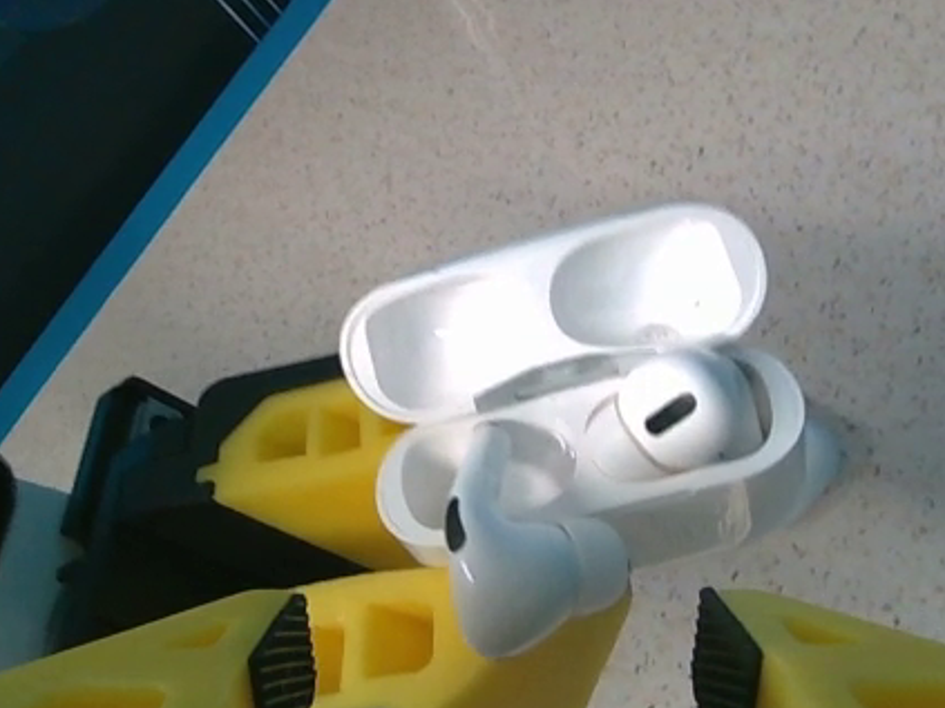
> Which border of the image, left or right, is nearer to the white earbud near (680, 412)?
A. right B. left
A
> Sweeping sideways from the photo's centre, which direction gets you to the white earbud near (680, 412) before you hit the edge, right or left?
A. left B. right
B
